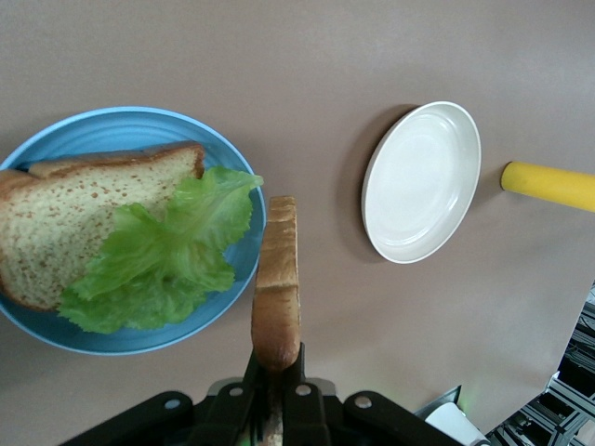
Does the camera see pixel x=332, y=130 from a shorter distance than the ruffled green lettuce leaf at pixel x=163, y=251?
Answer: no
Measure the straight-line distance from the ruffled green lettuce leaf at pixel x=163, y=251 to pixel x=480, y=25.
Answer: 17.2 inches
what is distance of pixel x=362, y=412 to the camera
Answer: 4.1 inches
